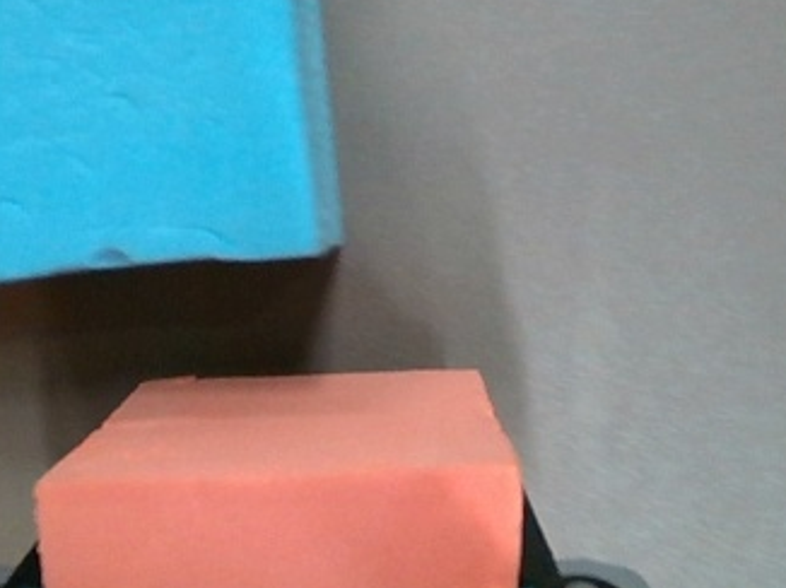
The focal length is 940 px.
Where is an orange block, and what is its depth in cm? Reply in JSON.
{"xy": [280, 557], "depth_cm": 11.1}
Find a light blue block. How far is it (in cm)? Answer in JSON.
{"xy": [104, 75], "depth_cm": 13.5}
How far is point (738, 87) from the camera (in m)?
0.19
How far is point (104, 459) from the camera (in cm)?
12.0
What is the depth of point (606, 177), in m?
0.19
